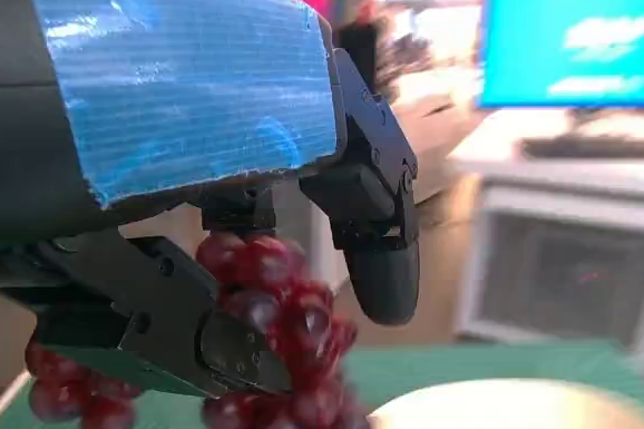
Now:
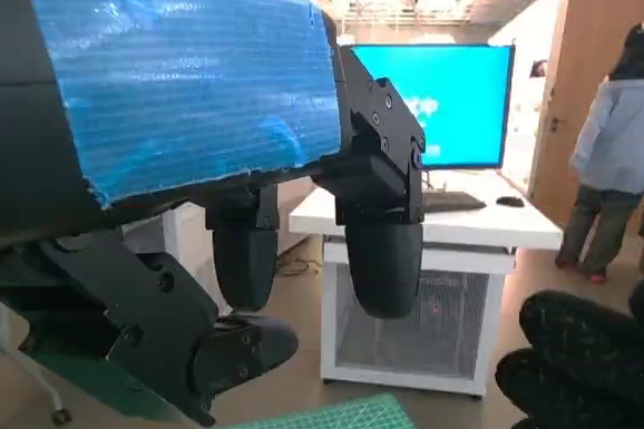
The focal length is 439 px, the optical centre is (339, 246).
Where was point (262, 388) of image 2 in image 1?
[396, 334]
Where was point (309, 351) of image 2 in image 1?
[443, 304]
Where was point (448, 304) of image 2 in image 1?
[613, 268]
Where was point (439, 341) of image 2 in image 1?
[596, 308]
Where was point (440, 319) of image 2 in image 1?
[601, 283]
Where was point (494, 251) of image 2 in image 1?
out of view
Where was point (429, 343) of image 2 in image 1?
[583, 309]
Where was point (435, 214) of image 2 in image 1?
[616, 160]
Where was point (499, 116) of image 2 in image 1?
out of view
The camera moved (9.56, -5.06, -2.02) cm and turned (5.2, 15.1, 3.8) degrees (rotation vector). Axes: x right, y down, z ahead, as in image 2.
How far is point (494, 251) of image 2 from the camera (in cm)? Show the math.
In image 1: out of view, so can't triangulate
Estimated depth ≈ 117.4 cm
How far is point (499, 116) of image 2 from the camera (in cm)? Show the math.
In image 1: out of view, so can't triangulate
Estimated depth ≈ 121.7 cm
